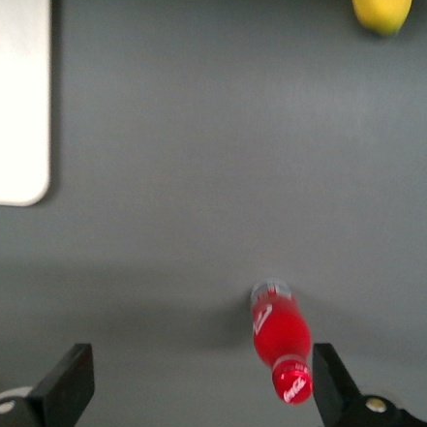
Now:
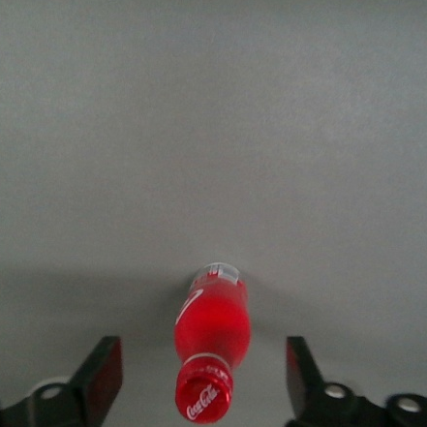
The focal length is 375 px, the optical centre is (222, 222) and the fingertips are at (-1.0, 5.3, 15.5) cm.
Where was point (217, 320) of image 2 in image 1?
[290, 330]
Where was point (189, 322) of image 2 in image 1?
[270, 333]
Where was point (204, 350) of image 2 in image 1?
[287, 353]
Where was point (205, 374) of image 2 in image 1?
[295, 370]
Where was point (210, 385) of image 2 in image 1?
[299, 378]
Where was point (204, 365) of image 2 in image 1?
[293, 364]
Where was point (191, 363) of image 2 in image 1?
[282, 363]
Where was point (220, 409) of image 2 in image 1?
[306, 393]
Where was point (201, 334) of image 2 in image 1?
[281, 341]
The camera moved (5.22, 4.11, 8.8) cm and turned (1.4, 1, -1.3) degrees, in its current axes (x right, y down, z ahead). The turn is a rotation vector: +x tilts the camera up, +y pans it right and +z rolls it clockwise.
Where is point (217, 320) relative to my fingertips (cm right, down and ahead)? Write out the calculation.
In image 1: (290, 330)
Lens distortion: small
With the camera's turn undone = (290, 330) rotated by (-1.4, -1, 1.3) degrees = (281, 341)
Shift in x = 281 - 217 = 64 px
Pixels from centre = 281 - 222 = 59 px
Depth = (focal length * move right - pixels from centre * move ahead) / shift = (375 * 5.22 - 59 * 8.8) / 64 = (1957.5 - 519.2) / 64 = 1438.3 / 64 = 22.5 cm
Right of the camera = (x - centre x) * depth / focal length = (217 - 222) * 22.5 / 375 = -0.3 cm
Down from the camera = (y - centre y) * depth / focal length = (320 - 222) * 22.5 / 375 = 5.9 cm
From the fingertips = (right, down, depth) - fingertips = (-0.3, 5.9, 22.5) - (-1.0, 5.3, 15.5) = (0.7, 0.6, 7.0) cm
Would closing now pinch that exact spot? no
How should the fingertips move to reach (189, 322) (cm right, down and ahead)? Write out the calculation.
In image 1: (270, 333)
Lens distortion: small
With the camera's turn undone = (270, 333) rotated by (-1.4, -1, 1.3) degrees = (261, 344)
Shift in x = 261 - 189 = 72 px
Pixels from centre = 261 - 222 = 39 px
Depth = (focal length * move right - pixels from centre * move ahead) / shift = (375 * 5.22 - 39 * 8.8) / 72 = (1957.5 - 343.2) / 72 = 1614.3 / 72 = 22.4 cm
Right of the camera = (x - centre x) * depth / focal length = (189 - 222) * 22.4 / 375 = -2.0 cm
Down from the camera = (y - centre y) * depth / focal length = (322 - 222) * 22.4 / 375 = 6.0 cm
From the fingertips = (right, down, depth) - fingertips = (-2.0, 6.0, 22.4) - (-1.0, 5.3, 15.5) = (-1.0, 0.7, 6.9) cm
Would closing now pinch that exact spot? no
